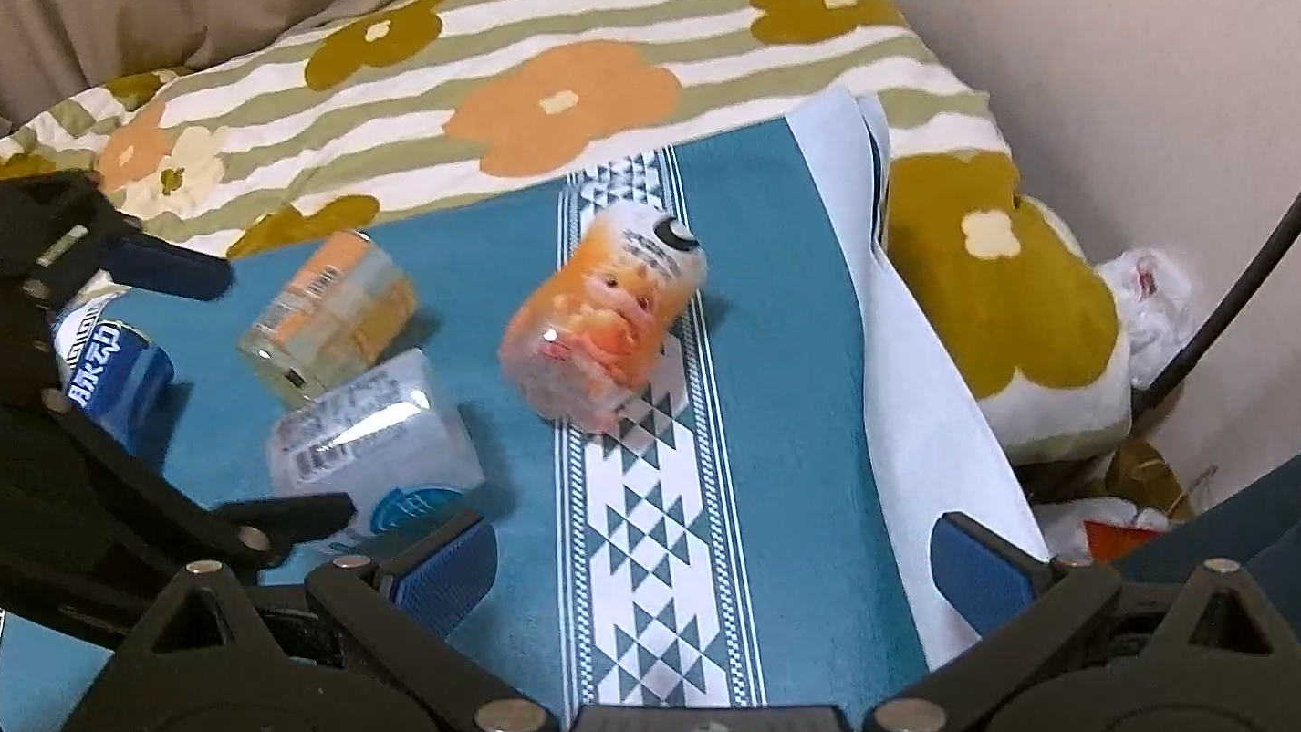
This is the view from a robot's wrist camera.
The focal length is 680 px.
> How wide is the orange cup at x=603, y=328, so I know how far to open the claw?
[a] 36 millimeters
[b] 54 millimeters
b
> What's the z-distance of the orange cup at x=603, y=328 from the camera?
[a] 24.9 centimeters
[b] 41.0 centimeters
a
